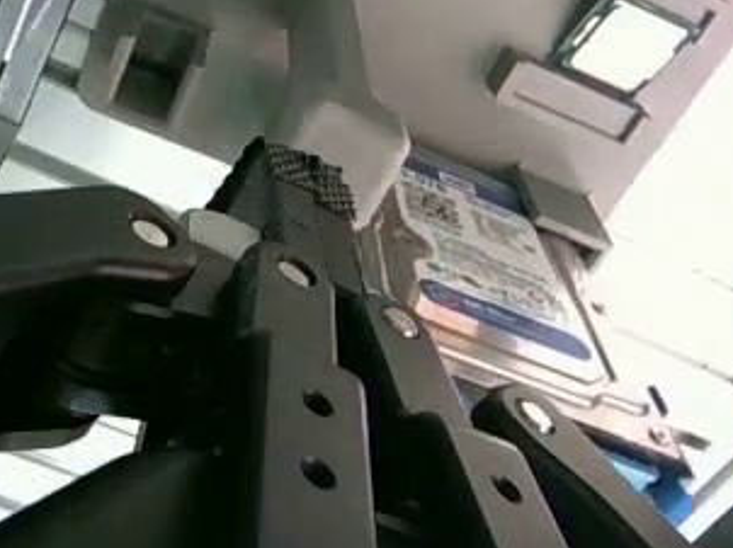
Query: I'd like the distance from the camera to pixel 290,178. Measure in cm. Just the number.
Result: 15.3
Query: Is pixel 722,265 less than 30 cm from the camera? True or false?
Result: False
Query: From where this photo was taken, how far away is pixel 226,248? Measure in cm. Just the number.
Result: 12.8
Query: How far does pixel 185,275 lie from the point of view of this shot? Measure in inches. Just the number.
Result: 4.4
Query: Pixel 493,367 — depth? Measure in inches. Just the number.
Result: 10.5
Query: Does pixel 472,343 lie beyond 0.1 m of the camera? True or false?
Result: True
